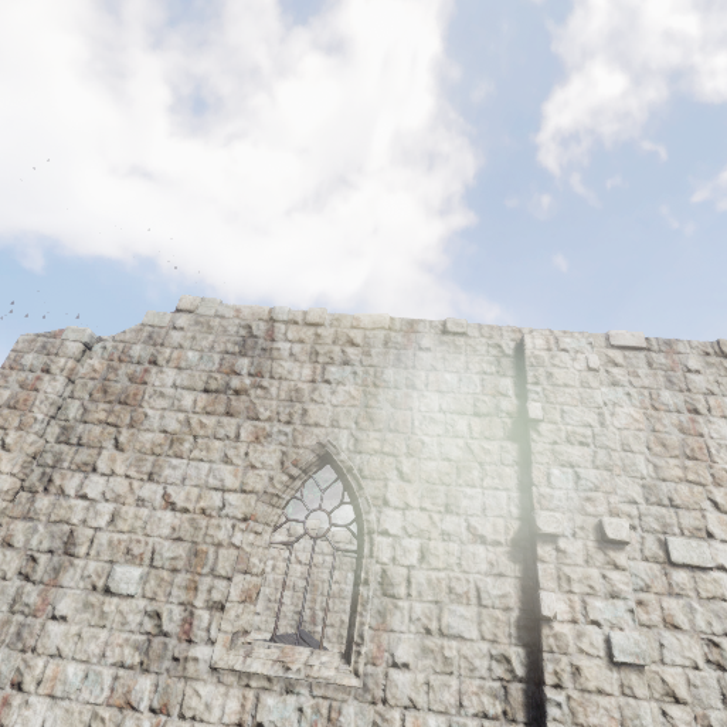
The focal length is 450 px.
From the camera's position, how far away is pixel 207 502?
781 cm

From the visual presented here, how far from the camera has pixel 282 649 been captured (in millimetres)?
6964

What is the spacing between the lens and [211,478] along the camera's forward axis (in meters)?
7.99

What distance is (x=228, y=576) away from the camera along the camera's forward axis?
726 centimetres

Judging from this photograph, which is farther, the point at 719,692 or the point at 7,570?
the point at 7,570

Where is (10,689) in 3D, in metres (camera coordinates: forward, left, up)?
(6.85, 4.76, -4.42)

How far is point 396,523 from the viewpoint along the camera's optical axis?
7282 mm

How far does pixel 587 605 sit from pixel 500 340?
4.54 m

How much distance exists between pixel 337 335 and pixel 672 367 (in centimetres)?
637

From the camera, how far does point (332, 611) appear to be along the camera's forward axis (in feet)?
50.9

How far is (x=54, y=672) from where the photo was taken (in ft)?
22.6

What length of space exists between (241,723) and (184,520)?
2.86 m

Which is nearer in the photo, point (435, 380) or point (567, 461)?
point (567, 461)

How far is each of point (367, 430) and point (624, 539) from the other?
425 centimetres

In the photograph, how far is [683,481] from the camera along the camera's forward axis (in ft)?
23.2

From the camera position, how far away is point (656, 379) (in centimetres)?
795

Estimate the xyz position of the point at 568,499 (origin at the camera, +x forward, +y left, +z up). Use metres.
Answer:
(6.87, -3.19, -2.09)

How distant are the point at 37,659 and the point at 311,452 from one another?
459 cm

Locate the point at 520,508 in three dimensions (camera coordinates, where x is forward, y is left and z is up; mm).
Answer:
(7155, -2523, -2294)

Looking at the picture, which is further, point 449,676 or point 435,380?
point 435,380

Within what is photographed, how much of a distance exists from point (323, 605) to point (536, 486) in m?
11.3
